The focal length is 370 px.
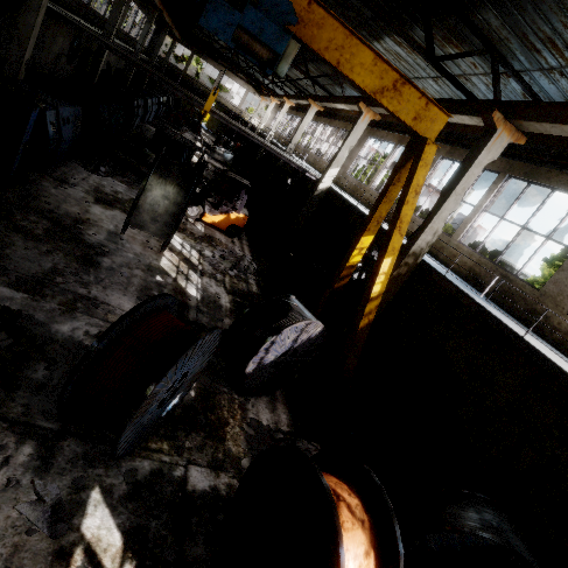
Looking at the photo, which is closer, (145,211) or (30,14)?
(145,211)

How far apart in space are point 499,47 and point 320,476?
11236 millimetres

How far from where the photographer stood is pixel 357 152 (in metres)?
23.2

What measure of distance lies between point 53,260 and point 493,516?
9265 millimetres

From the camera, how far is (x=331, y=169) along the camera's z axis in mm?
17406

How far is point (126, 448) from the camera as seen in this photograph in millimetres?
5006

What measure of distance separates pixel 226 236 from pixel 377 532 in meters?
13.7

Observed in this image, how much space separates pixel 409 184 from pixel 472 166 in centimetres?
198

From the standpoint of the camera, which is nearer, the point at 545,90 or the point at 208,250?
the point at 545,90

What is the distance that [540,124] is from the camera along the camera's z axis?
7.64 metres

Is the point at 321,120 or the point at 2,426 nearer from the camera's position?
the point at 2,426

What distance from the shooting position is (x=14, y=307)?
21.6 feet

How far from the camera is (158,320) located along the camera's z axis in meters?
5.11

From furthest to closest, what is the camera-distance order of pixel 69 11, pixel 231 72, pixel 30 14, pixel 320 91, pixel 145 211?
pixel 231 72 → pixel 320 91 → pixel 69 11 → pixel 30 14 → pixel 145 211

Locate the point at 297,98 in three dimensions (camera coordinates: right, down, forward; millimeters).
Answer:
(1171, -14995, 30109)

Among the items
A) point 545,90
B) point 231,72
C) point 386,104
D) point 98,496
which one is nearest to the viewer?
point 98,496

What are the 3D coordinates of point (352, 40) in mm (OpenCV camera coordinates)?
(1362, -4799, 7270)

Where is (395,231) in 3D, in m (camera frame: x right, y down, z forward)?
(2.58, -1.21, 8.45)

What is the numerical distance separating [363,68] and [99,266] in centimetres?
732

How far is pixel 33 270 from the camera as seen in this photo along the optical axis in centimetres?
768

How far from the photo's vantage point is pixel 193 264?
12.0 m

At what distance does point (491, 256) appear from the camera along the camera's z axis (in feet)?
106

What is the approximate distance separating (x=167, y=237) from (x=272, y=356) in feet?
10.7
